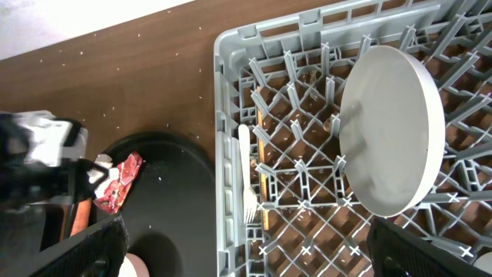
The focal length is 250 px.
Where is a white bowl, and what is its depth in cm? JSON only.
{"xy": [392, 114], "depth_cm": 25.9}
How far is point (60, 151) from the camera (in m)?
0.358
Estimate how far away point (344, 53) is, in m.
0.426
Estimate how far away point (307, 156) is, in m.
0.400
